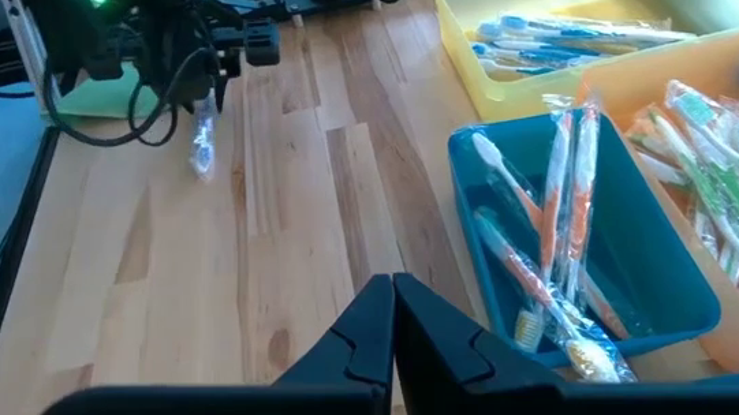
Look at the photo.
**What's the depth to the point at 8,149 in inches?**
Approximately 68.8 in.

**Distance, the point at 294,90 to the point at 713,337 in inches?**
Approximately 17.3 in.

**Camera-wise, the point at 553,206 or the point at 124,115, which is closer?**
The point at 553,206.

